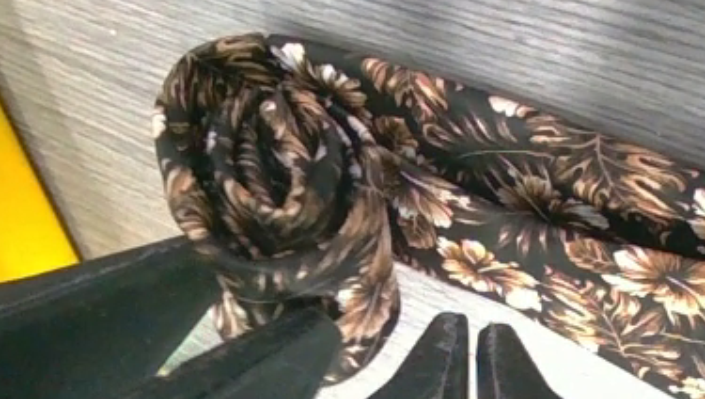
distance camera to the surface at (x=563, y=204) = 15 centimeters
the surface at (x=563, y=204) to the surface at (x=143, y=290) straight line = 9 centimeters
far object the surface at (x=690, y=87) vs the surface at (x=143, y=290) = The surface at (x=143, y=290)
